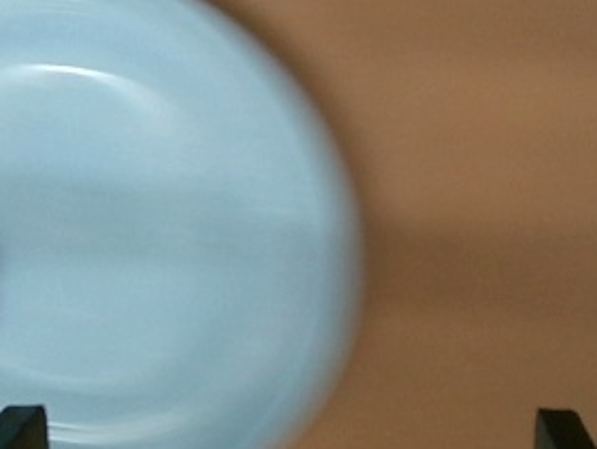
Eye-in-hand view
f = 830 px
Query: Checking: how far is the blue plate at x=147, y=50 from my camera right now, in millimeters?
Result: 267 millimeters
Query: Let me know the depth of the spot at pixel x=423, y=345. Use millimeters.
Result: 304 millimeters
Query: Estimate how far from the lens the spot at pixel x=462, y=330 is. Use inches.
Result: 11.8 inches
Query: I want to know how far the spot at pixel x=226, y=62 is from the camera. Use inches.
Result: 10.1 inches
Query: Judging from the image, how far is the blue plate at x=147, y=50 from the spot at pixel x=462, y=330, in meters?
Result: 0.148 meters
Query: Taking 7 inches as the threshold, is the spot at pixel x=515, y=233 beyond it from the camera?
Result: Yep
